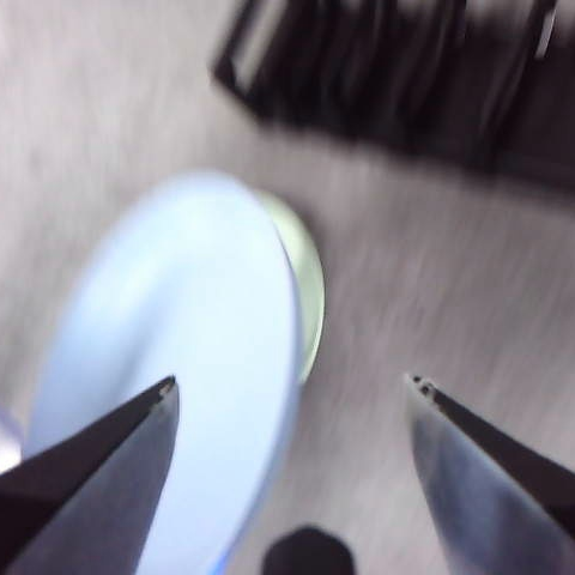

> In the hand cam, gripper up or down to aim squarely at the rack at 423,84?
up
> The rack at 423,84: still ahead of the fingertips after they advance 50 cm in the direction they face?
no
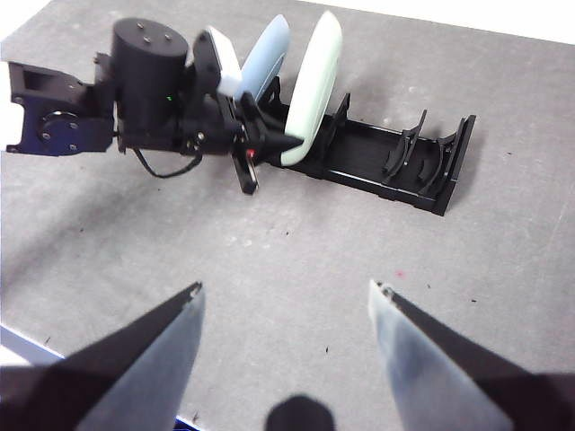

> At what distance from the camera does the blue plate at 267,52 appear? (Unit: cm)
47.9 cm
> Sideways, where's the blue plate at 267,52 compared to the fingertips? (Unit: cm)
3.1 cm to the left
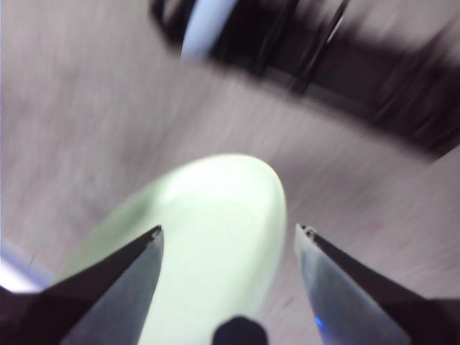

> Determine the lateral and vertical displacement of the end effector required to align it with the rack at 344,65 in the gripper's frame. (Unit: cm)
14.3 cm to the right; 4.8 cm up
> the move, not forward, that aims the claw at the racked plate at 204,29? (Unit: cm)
3.2 cm to the left; 8.8 cm up
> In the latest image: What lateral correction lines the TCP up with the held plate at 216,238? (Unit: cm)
1.7 cm to the left
